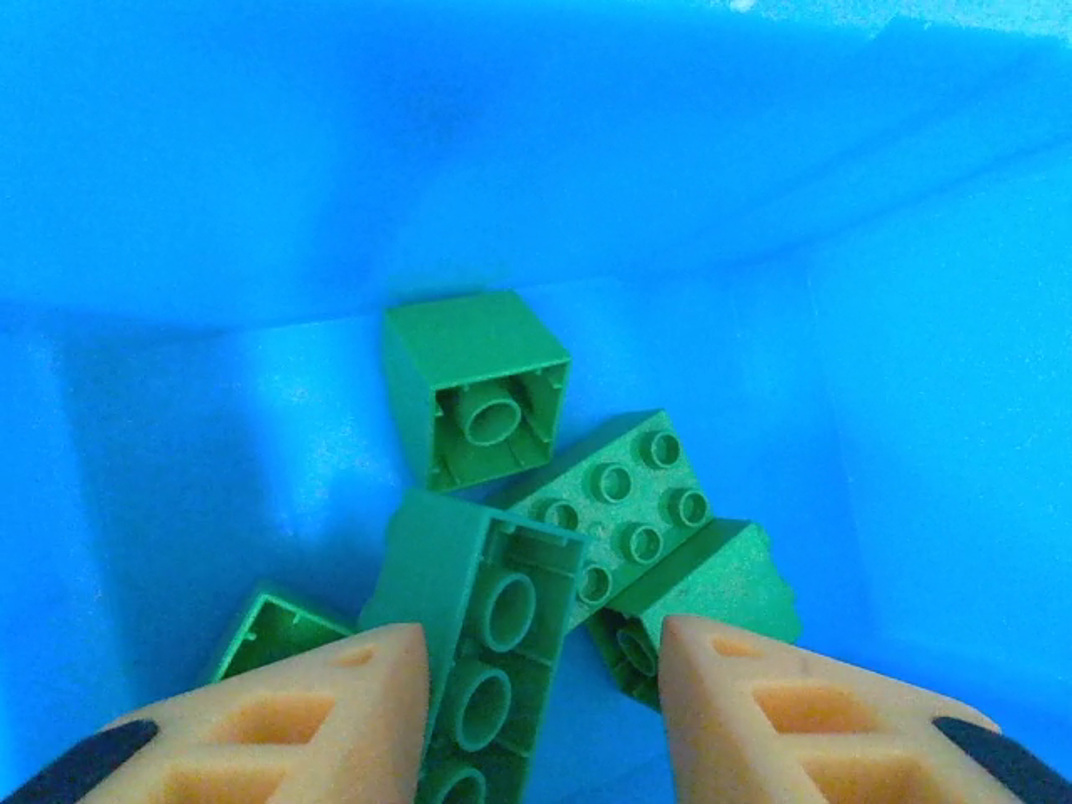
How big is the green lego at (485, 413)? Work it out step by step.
Physical span ≈ 4.1 cm
Edge pixels: (466, 297), (496, 477)
Apparent span = √((496 − 466)² + (477 − 297)²) = 182 px
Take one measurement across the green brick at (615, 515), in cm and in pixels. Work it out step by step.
Physical span ≈ 3.3 cm
Edge pixels: (571, 447), (649, 568)
Apparent span = √((649 − 571)² + (568 − 447)²) = 144 px
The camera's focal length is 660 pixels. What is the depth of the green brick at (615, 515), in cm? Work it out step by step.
Depth = focal length × physical span ÷ apparent span = 660 × 3.3 ÷ 144 = 15.1 cm
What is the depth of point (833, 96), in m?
0.083
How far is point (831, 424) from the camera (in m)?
0.210
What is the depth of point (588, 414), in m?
0.172
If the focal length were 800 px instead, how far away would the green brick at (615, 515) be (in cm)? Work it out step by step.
Depth = focal length × physical span ÷ apparent span = 800 × 3.3 ÷ 144 = 18.3 cm
